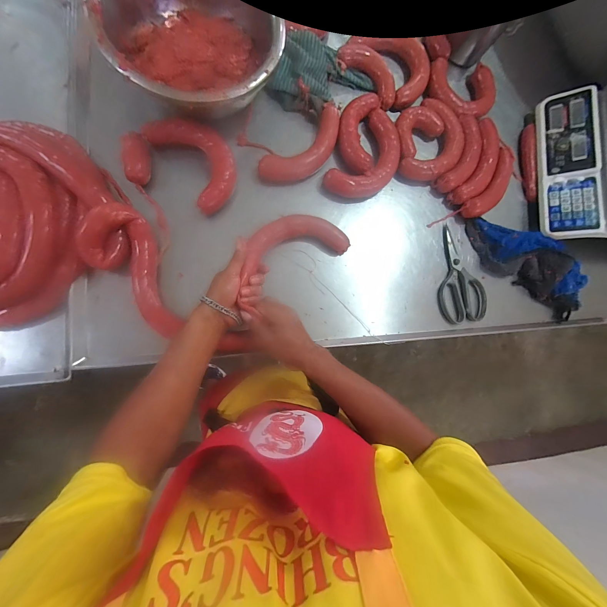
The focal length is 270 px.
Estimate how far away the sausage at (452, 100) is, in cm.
58.0
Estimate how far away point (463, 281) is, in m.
0.536
